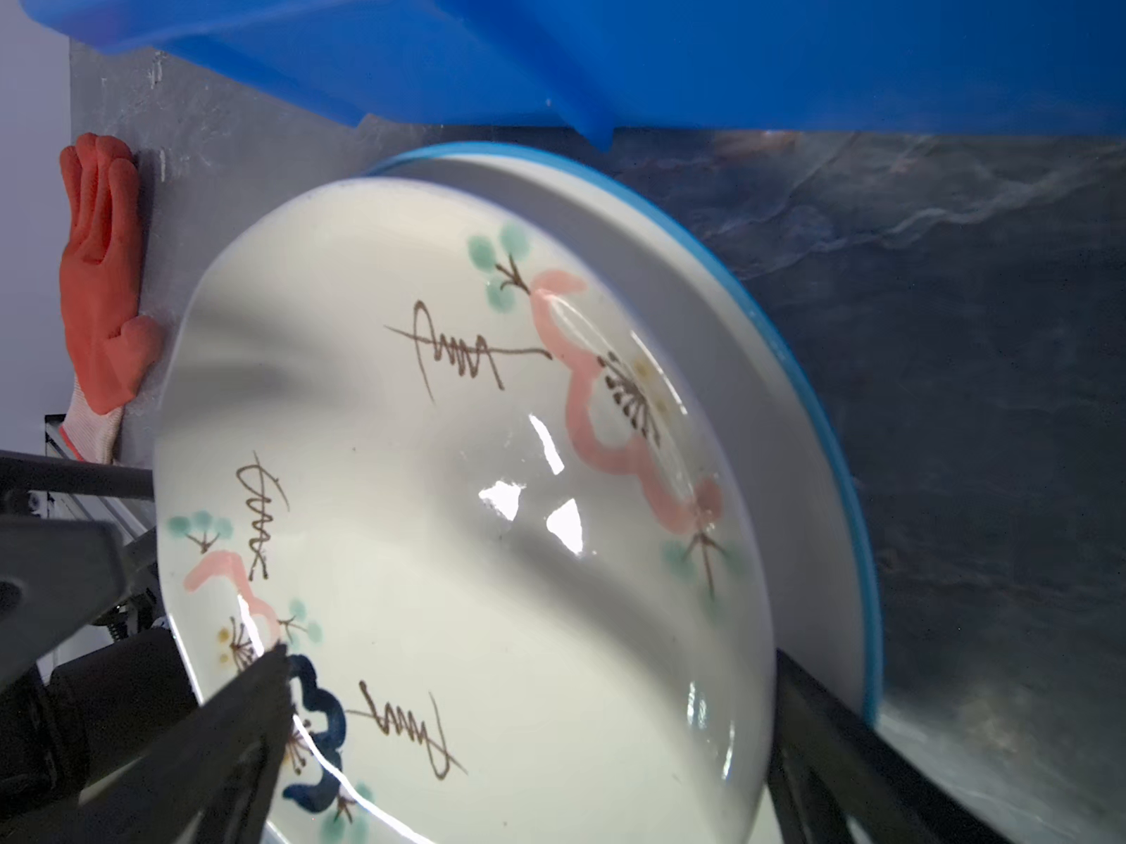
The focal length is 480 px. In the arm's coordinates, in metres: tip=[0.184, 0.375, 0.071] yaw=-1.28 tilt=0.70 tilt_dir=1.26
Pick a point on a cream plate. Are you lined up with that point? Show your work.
Cream plate: at (449, 499)
Spot straight below the gripper: (577, 618)
Error right in the picture: about -0.043 m
Error up in the picture: about 0.021 m
Picture right, in the arm's axes = (cos(yaw), sin(yaw)) = (cos(-1.28), sin(-1.28)) = (0.287, -0.958)
Picture up, in the arm's axes = (-sin(yaw), cos(yaw)) = (0.958, 0.287)
Move = error right * picture right + error up * picture up = -0.043 * (0.287, -0.958) + 0.021 * (0.958, 0.287) = (0.008, 0.047) m
Goal = tip + move = (0.184, 0.375) + (0.008, 0.047) = (0.192, 0.422) m
Length of the move = sqrt(0.008^2 + 0.047^2) = 0.048 m
Lined up (within 0.02 m)? 0.048 >= 0.02, so no
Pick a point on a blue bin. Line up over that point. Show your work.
Blue bin: at (594, 65)
Spot straight below the gripper: (577, 618)
Error right in the picture: about 0.010 m
Error up in the picture: about 0.112 m
Picture right, in the arm's axes = (cos(yaw), sin(yaw)) = (cos(-1.28), sin(-1.28)) = (0.287, -0.958)
Picture up, in the arm's axes = (-sin(yaw), cos(yaw)) = (0.958, 0.287)
Move = error right * picture right + error up * picture up = 0.010 * (0.287, -0.958) + 0.112 * (0.958, 0.287) = (0.110, 0.023) m
Goal = tip + move = (0.184, 0.375) + (0.110, 0.023) = (0.294, 0.398) m
Length of the move = sqrt(0.110^2 + 0.023^2) = 0.112 m
Lined up before moving (within 0.02 m)? 0.112 >= 0.02, so no
